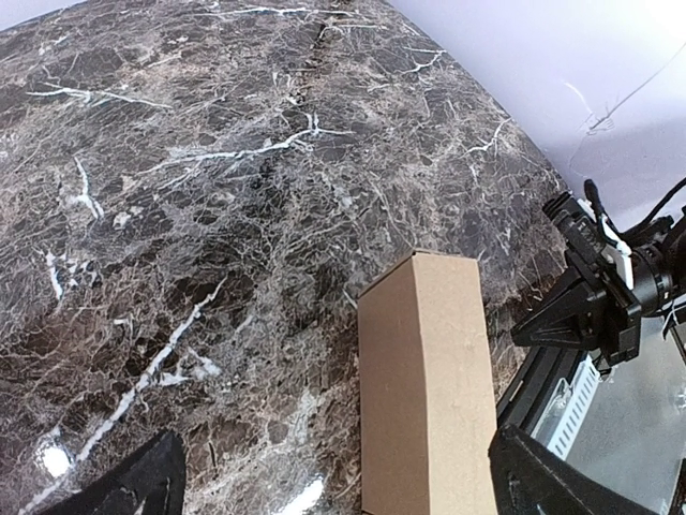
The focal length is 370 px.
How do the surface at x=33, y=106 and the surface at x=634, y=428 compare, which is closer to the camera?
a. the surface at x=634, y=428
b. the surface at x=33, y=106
b. the surface at x=33, y=106

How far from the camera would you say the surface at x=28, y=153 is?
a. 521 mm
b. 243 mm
b. 243 mm

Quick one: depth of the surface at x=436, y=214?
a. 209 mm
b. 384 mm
b. 384 mm

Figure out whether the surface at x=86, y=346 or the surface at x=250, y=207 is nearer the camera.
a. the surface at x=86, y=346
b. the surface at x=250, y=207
a. the surface at x=86, y=346

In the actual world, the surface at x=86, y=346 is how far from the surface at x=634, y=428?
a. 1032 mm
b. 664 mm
b. 664 mm

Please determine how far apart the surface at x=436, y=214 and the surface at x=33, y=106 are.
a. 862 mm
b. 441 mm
b. 441 mm

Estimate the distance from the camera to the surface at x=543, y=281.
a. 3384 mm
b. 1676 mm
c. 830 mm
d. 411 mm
d. 411 mm

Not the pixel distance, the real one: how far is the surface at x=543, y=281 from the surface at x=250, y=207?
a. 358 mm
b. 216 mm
a. 358 mm

